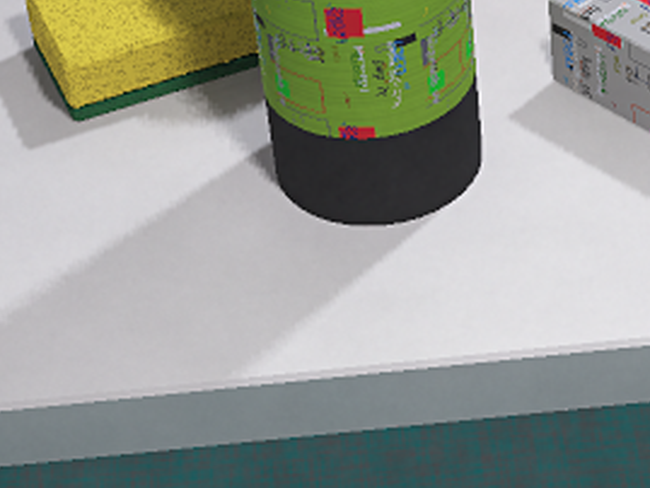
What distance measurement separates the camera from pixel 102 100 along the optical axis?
1.057 m

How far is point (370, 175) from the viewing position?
3.213ft

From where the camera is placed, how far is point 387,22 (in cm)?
93.8

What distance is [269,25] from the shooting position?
37.65 inches
